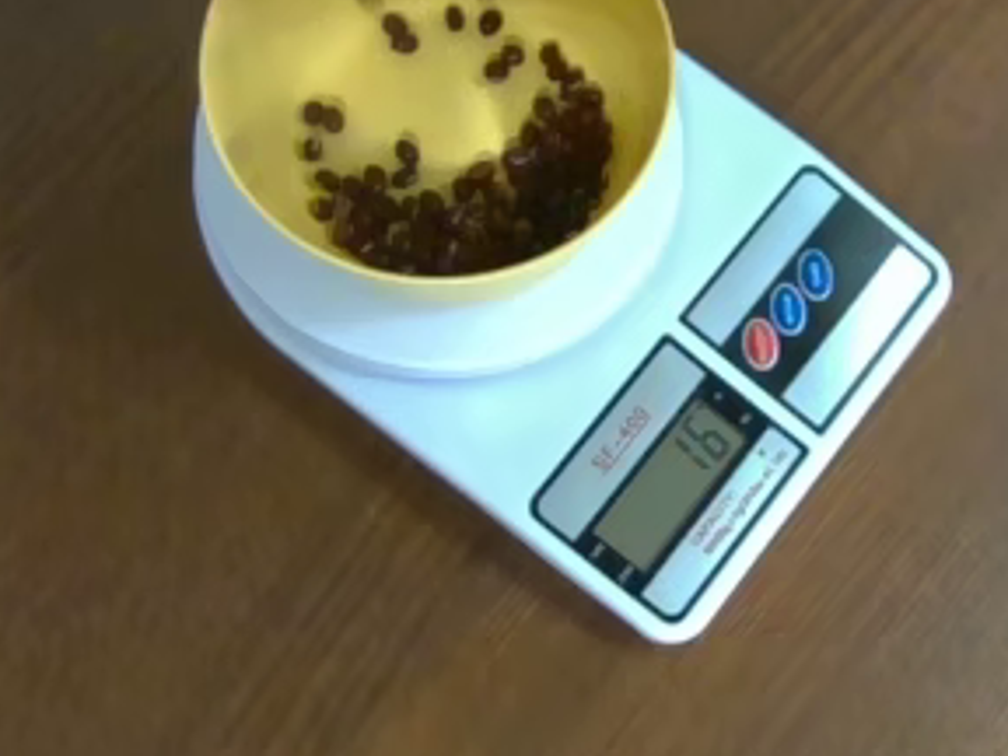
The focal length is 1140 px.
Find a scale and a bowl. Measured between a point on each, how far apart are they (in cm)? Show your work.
Scale: at (635, 400), depth ≈ 33.7 cm
Bowl: at (292, 29), depth ≈ 31.4 cm
Gap across the image ≈ 13.9 cm
Depth gap = 33.7 - 31.4 = 2.3 cm
Straight-line distance = sqrt(gap across the image^2 + depth gap^2) = sqrt(13.9^2 + 2.3^2) = 14.1 cm
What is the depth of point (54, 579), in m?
0.335
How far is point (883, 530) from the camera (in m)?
0.357
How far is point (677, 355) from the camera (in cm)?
34.1
